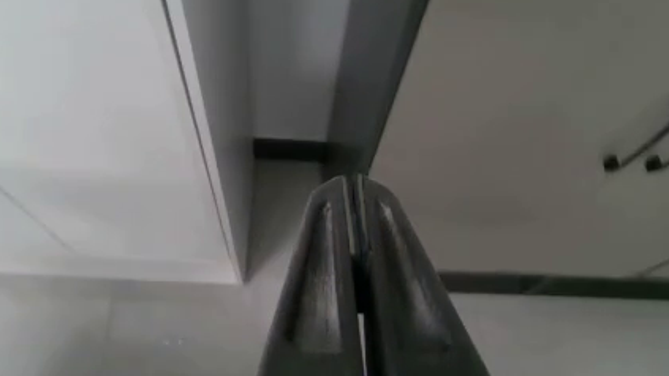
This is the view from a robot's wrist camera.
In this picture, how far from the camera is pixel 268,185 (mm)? 1126 mm
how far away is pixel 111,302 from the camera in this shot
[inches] 39.4 in
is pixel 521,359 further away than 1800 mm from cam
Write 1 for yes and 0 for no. 0
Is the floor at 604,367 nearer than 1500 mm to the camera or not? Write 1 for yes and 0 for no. 1
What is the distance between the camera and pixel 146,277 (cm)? 101.0 cm
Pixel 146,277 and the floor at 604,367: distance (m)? 0.990 m
